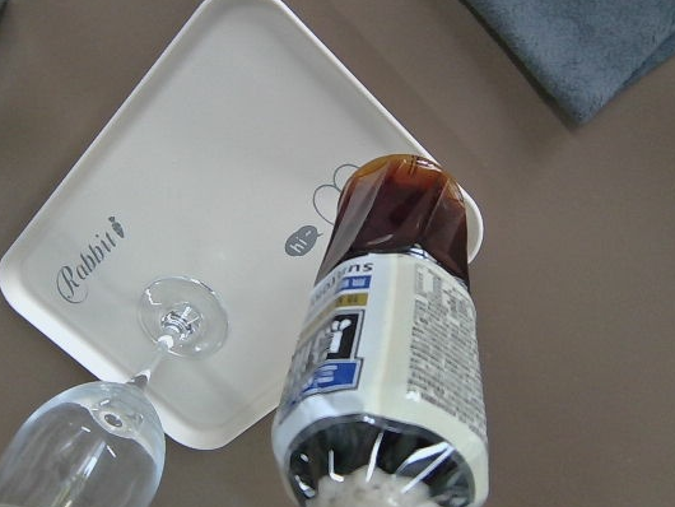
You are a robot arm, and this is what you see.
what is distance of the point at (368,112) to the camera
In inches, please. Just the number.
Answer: 13.8
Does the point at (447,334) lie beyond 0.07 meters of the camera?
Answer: yep
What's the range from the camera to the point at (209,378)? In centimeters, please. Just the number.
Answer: 45.9
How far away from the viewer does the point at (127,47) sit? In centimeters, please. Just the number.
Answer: 35.4
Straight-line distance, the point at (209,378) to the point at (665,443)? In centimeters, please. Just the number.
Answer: 33.5
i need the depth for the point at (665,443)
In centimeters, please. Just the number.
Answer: 42.7
